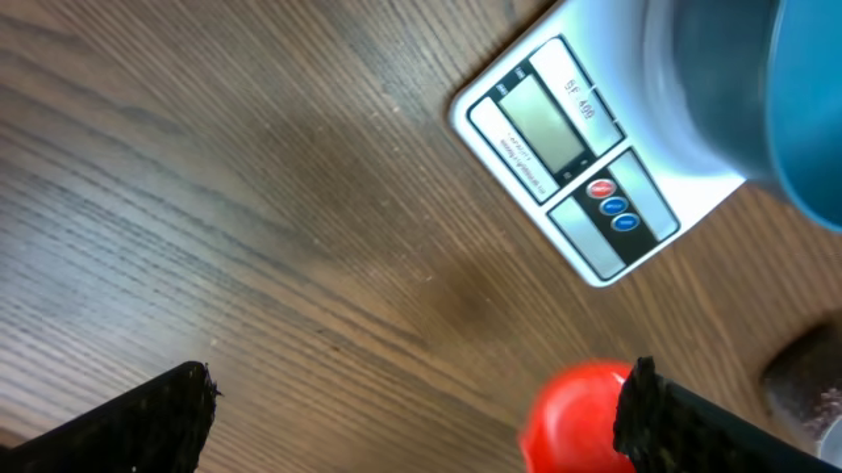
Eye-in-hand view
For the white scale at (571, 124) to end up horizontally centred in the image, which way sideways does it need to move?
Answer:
left
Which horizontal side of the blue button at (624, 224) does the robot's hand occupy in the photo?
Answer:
left
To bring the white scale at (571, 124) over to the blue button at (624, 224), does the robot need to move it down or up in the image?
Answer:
down
